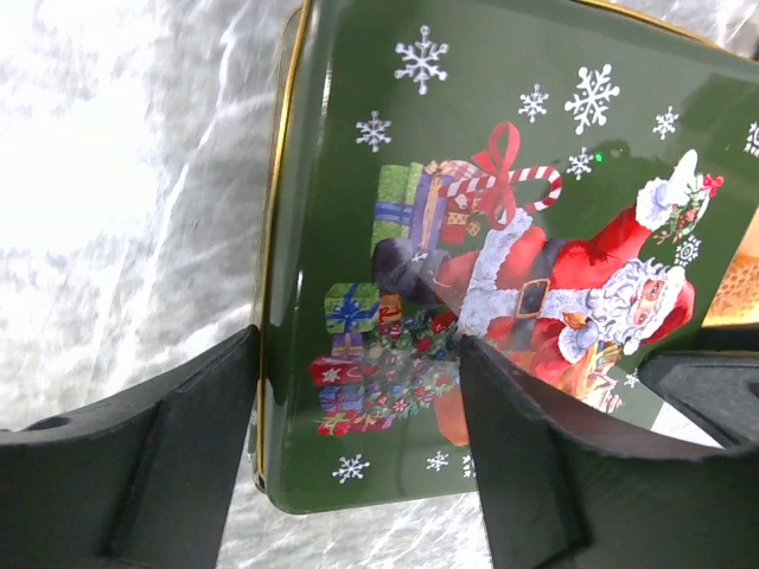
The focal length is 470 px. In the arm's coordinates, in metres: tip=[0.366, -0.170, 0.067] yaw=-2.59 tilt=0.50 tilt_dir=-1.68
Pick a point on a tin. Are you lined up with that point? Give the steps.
Tin: pixel (474, 178)
Going straight down, the gripper lands at: (359, 342)
Error right in the image ~ 0.031 m
Error up in the image ~ 0.054 m
Image right, in the arm's axes = (cos(yaw), sin(yaw)) = (cos(-2.59), sin(-2.59)) = (-0.852, -0.524)
Image up, in the arm's axes = (-sin(yaw), cos(yaw)) = (0.524, -0.852)
Move = error right * image right + error up * image up = 0.031 * (-0.852, -0.524) + 0.054 * (0.524, -0.852) = (0.002, -0.062) m
New position = tip + move = (0.366, -0.170) + (0.002, -0.062) = (0.368, -0.232) m
Distance to move = sqrt(0.002**2 + (-0.062)**2) = 0.062 m
Lined up (within 0.02 m)? 0.062 >= 0.02, so no
